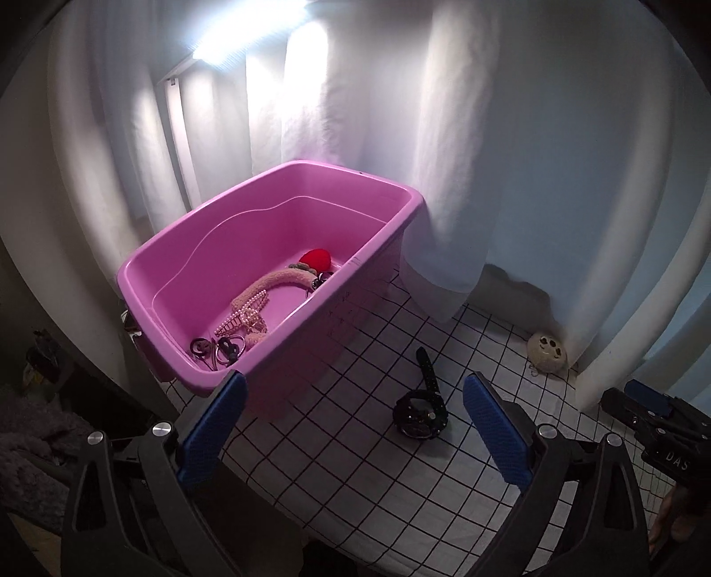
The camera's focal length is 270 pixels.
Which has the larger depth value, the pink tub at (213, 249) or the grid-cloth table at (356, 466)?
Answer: The pink tub
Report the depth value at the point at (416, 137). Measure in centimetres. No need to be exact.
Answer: ~35 centimetres
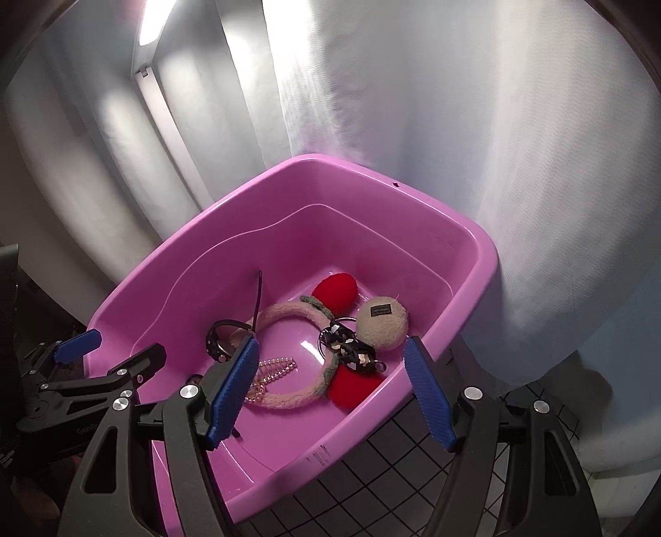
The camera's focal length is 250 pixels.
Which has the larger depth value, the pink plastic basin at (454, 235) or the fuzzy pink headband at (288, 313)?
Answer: The fuzzy pink headband
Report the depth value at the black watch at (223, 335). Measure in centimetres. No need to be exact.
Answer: ~32 centimetres
